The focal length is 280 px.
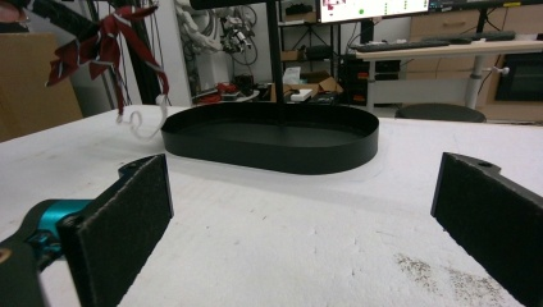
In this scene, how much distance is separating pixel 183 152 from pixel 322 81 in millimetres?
2524

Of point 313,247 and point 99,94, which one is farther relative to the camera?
point 99,94

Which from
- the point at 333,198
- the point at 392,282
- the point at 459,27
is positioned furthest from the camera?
the point at 459,27

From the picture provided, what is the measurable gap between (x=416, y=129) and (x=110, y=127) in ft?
1.677

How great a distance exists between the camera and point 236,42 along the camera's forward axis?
3.017 metres

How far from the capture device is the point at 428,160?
0.946 ft

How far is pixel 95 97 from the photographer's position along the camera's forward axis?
1.841m

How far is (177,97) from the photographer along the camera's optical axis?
6.847 feet

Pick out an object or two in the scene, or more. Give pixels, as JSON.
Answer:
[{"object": "bright monitor screen", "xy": [373, 5]}]

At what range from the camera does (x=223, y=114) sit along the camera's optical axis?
1.554 feet

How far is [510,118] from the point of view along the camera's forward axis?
6.990 feet

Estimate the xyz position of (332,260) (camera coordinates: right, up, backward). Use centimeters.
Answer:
(3.9, -6.8, -17.6)

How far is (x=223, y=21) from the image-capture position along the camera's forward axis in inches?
114.37

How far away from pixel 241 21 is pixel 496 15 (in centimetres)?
222.4

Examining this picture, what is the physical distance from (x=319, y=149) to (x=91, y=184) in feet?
0.814

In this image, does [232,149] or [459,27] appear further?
[459,27]

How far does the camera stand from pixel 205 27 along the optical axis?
2.712m

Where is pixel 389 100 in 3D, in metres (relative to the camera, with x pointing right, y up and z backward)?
(0.781, 0.347, -1.823)
